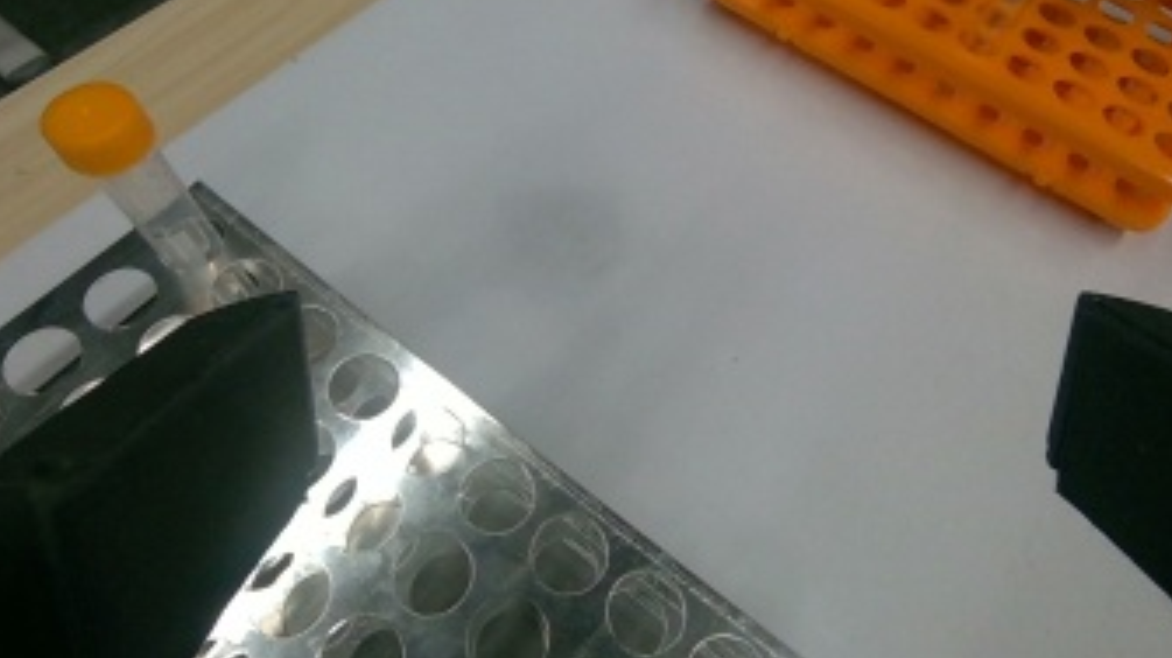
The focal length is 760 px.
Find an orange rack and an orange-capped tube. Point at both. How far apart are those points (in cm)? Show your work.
Orange rack: at (1100, 99), depth ≈ 32.1 cm
Orange-capped tube: at (96, 120), depth ≈ 17.3 cm
Offset in the image plane ≈ 32.8 cm
Depth offset = 32.1 - 17.3 = 14.8 cm
Straight-line distance = sqrt(offset in the image plane^2 + depth offset^2) = sqrt(32.8^2 + 14.8^2) = 36.0 cm
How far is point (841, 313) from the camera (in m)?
0.31
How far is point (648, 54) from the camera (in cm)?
37.5
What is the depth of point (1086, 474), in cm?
8.4
